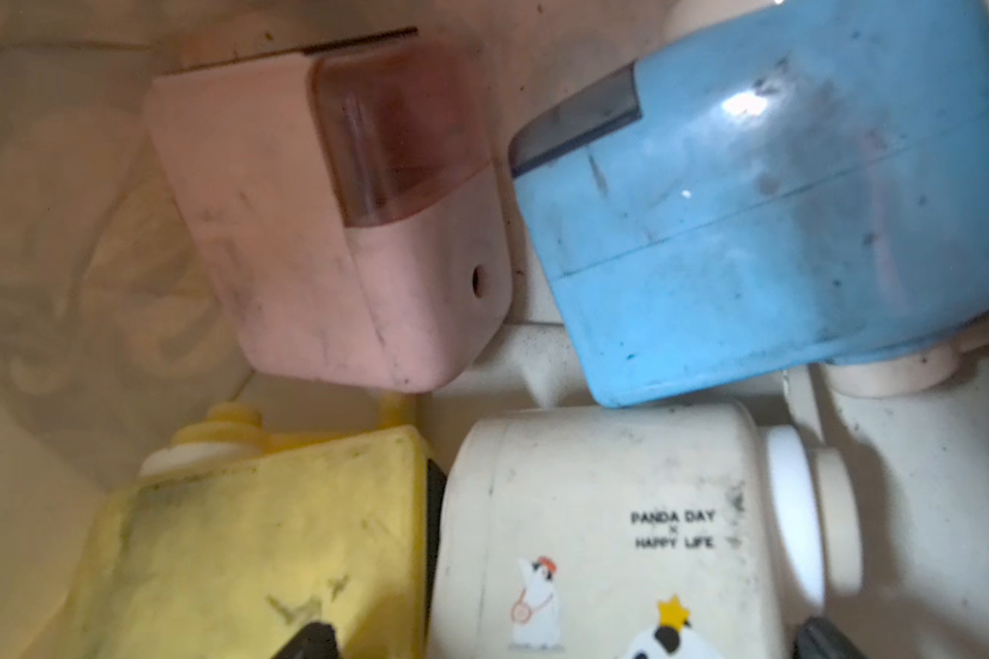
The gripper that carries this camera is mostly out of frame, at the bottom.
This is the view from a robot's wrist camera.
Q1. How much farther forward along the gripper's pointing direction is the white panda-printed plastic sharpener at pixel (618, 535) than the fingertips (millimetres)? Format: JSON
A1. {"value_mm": 12}

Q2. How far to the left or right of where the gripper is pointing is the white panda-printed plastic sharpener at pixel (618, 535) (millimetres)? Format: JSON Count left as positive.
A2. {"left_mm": -8}

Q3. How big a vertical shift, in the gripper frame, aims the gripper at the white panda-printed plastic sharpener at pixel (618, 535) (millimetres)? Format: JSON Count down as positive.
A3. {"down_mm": -13}

